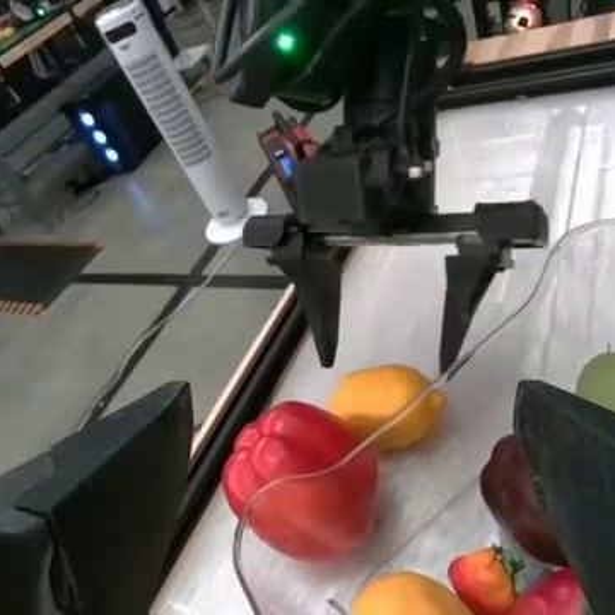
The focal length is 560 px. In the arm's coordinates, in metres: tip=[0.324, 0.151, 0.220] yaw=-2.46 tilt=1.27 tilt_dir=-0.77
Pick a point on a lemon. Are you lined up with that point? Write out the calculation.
Lemon: at (386, 405)
Spot straight below the gripper: below the picture
Gap right in the picture ≈ -0.025 m
Gap up in the picture ≈ 0.154 m
Picture right, in the arm's axes = (cos(yaw), sin(yaw)) = (cos(-2.46), sin(-2.46)) = (-0.777, -0.630)
Picture up, in the arm's axes = (-sin(yaw), cos(yaw)) = (0.630, -0.777)
Move = gap right * picture right + gap up * picture up = -0.025 * (-0.777, -0.630) + 0.154 * (0.630, -0.777) = (0.116, -0.104) m
New position = tip + move = (0.324, 0.151) + (0.116, -0.104) = (0.440, 0.047) m
Length of the move = sqrt(0.116^2 + (-0.104)^2) = 0.156 m
Lined up (within 0.02 m)? 0.156 >= 0.02, so no
